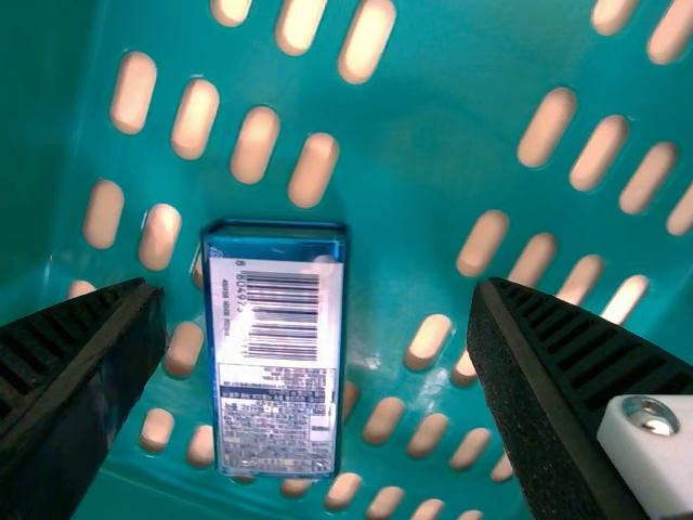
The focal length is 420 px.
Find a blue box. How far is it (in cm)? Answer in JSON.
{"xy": [278, 352], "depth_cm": 11.9}
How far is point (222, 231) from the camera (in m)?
0.11
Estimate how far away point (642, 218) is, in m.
0.13
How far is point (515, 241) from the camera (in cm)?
13.1
